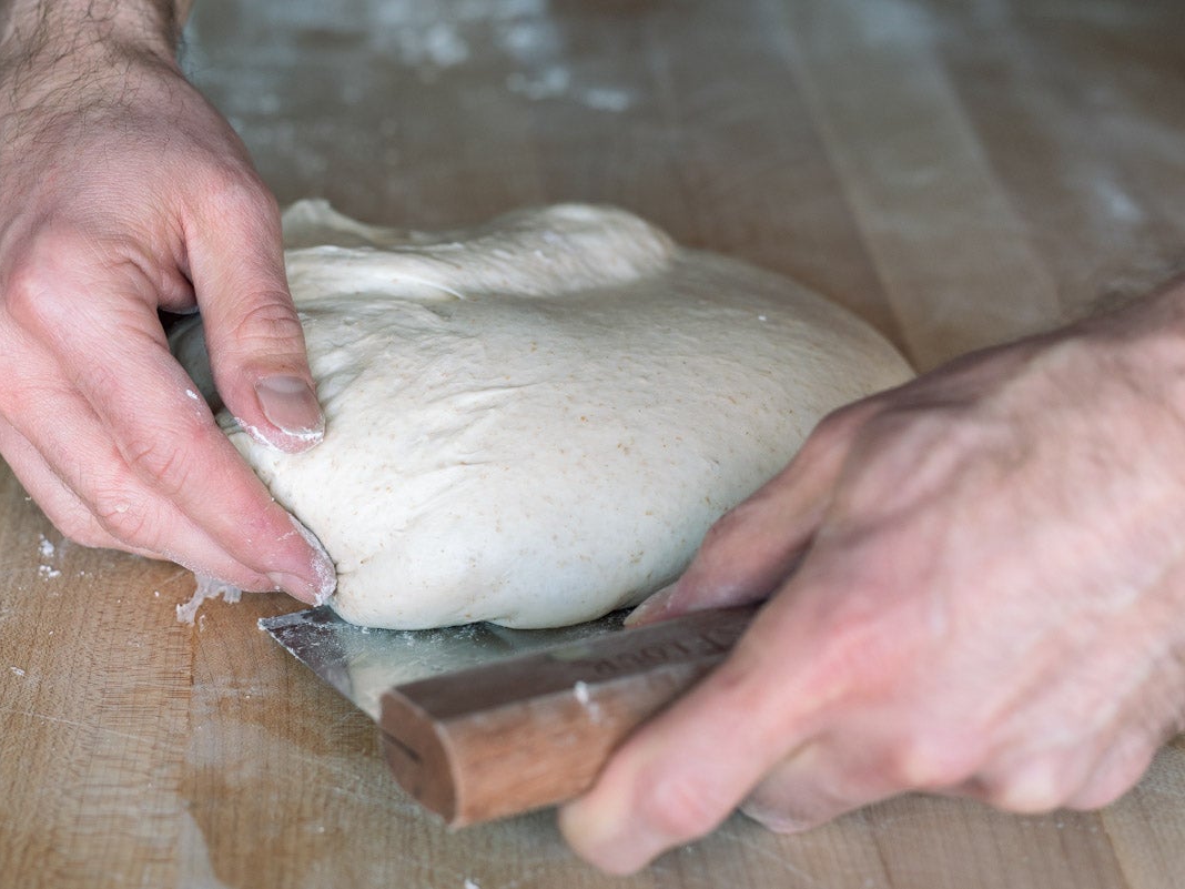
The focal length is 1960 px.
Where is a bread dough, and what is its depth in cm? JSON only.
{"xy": [543, 408], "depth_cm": 53.2}
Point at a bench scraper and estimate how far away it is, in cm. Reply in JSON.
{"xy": [504, 699], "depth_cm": 42.3}
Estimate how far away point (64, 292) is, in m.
0.503
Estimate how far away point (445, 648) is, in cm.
52.6
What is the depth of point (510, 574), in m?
0.517
